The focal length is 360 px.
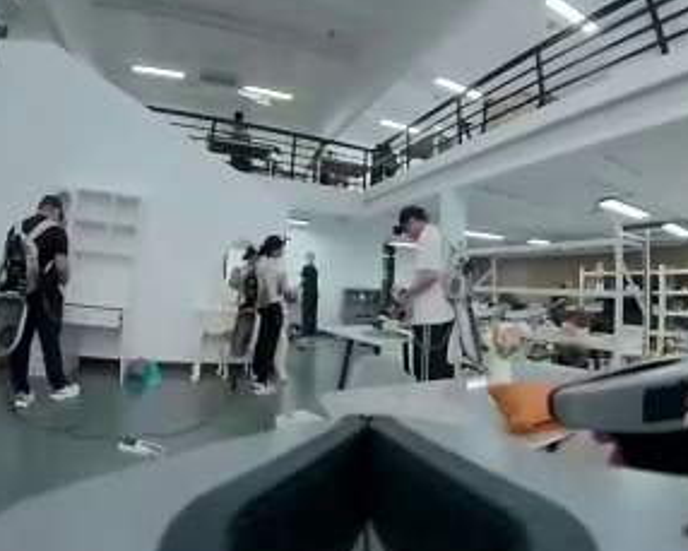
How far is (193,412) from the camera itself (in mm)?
2817

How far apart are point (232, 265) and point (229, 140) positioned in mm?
2936

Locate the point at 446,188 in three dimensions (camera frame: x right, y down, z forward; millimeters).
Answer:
(1309, -1105, 4435)

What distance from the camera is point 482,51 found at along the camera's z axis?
5802mm

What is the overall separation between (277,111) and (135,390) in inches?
341.20

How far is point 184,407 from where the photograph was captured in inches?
113.82

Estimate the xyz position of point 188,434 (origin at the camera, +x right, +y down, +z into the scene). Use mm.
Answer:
(-1099, 1136, 2413)

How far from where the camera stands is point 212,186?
414.9 cm

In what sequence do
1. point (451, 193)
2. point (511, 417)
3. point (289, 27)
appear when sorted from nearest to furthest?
1. point (511, 417)
2. point (451, 193)
3. point (289, 27)

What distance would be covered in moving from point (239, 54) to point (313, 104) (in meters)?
2.63

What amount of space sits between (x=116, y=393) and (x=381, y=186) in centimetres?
462.2

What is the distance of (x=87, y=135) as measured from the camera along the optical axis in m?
3.43

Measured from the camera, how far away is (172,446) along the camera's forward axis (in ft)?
7.18

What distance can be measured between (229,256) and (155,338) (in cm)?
127.7

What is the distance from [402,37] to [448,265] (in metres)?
5.36

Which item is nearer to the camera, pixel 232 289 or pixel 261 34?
pixel 232 289

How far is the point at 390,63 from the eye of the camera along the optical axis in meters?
6.28

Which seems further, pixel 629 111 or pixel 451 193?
pixel 451 193

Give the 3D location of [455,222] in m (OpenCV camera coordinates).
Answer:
(1.428, -0.668, 4.456)

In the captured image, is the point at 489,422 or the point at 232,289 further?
the point at 232,289

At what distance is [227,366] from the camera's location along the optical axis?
408.8cm

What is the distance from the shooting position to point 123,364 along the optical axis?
3.40 metres

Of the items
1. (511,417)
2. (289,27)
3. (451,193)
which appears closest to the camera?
(511,417)
